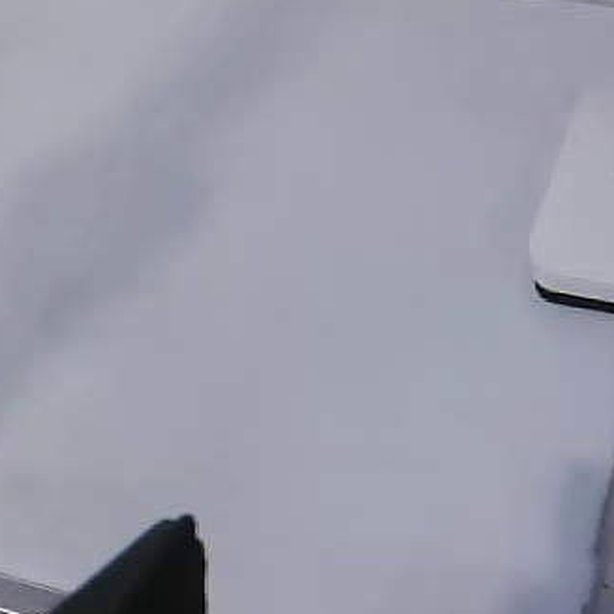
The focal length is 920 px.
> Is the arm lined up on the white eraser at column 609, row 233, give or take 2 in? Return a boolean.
False
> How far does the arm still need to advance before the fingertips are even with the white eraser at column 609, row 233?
11.0 in
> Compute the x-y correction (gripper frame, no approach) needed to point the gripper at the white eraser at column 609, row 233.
Right 3.1 in, down 1.3 in
